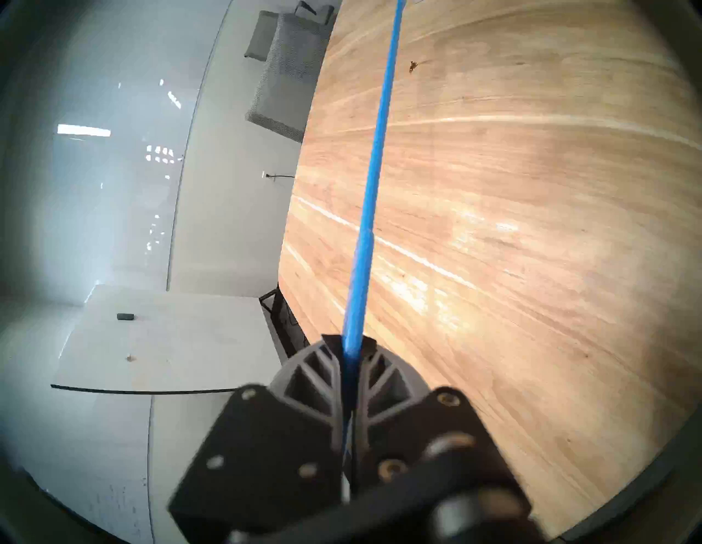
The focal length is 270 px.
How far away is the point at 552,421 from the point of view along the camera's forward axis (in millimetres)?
206

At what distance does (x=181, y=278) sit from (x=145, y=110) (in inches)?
59.98

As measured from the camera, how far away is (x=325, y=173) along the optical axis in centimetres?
68.5

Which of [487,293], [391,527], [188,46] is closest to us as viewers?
[391,527]

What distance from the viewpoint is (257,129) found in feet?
7.468

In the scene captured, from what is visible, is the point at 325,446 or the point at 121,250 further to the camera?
the point at 121,250

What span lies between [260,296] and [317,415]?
118.21 inches

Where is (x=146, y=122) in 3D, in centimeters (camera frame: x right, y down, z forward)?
(-164.1, -118.9, 184.0)

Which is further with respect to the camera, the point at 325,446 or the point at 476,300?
the point at 476,300

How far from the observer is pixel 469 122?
12.68 inches

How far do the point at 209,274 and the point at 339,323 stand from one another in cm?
246.4

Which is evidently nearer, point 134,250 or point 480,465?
point 480,465

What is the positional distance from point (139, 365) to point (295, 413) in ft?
6.510

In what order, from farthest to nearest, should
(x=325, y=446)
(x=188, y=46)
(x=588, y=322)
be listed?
(x=188, y=46), (x=588, y=322), (x=325, y=446)

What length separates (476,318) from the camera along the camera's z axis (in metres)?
0.291

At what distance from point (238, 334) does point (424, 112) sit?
212.8 cm

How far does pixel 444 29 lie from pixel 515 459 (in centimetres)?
59.4

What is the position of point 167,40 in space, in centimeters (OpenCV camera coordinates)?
(-145.1, -183.2, 164.4)

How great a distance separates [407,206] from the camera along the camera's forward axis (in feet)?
1.339

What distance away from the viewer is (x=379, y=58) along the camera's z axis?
0.521 metres

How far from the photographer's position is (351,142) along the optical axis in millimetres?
585

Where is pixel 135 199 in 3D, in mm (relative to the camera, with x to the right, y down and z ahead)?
(-1819, -603, 2020)

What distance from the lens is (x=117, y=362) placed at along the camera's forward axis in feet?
4.640
